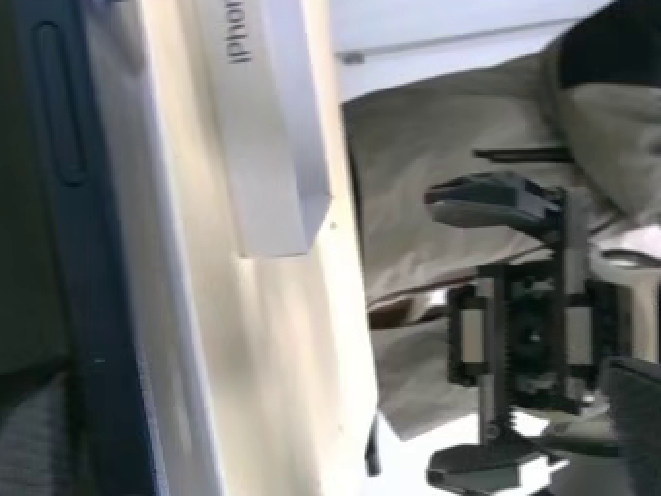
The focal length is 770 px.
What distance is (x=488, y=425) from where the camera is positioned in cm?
26.8

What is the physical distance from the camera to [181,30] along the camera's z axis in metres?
0.27

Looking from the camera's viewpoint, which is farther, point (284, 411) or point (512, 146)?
point (512, 146)

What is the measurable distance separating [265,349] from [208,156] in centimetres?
9.1

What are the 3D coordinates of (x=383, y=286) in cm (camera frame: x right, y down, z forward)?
(6.3, 4.8, 93.4)

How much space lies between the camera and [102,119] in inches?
3.36

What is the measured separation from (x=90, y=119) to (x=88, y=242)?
1.4cm

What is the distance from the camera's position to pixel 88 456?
9.2cm

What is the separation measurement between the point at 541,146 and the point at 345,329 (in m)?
0.47

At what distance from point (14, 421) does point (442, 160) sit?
0.92 m

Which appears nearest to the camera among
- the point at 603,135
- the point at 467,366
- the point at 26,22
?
the point at 26,22

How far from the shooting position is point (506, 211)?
255 millimetres

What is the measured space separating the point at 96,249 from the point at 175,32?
19.4cm

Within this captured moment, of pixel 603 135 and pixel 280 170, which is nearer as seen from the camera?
pixel 280 170

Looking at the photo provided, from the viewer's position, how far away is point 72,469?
0.285 ft

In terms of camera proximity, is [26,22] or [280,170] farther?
[280,170]

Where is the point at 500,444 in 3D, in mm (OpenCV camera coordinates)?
(57, 66, 258)

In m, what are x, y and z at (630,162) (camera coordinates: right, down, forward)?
(0.366, -0.103, 0.976)

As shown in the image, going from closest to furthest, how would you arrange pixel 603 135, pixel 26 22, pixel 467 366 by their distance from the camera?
pixel 26 22
pixel 467 366
pixel 603 135

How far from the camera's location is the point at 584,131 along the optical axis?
0.99 m

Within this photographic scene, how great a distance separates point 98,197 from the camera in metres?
0.09

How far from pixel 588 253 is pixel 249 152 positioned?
0.13 m

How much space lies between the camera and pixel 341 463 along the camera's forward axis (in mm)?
472
